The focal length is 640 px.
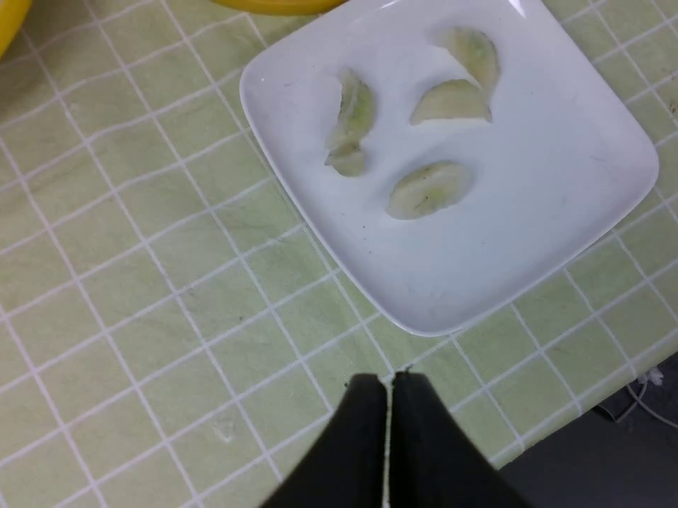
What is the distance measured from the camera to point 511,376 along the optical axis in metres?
0.42

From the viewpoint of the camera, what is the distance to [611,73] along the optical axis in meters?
0.48

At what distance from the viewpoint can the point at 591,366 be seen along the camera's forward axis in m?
0.43

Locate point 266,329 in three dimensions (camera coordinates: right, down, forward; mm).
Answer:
(-47, 49, 418)

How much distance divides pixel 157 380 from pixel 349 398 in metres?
0.33

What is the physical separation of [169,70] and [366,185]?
0.16 meters

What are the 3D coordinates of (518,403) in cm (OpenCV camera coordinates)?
(11.9, 10.0, 41.7)

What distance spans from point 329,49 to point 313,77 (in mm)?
24

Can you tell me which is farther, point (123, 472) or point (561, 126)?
point (561, 126)

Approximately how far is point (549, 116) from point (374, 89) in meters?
0.13

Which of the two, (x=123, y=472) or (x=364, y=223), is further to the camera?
(x=364, y=223)

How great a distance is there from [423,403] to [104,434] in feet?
1.14

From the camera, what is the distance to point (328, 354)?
1.367 feet

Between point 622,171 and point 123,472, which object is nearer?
point 123,472

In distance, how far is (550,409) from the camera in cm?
41.7

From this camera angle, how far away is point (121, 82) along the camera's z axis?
0.45 m

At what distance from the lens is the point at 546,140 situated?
0.46m

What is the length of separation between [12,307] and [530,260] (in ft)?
1.11

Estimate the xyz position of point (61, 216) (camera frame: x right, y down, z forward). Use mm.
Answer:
(-180, -24, 428)

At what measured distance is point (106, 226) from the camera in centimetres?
42.8

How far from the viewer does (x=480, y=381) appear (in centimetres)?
41.9
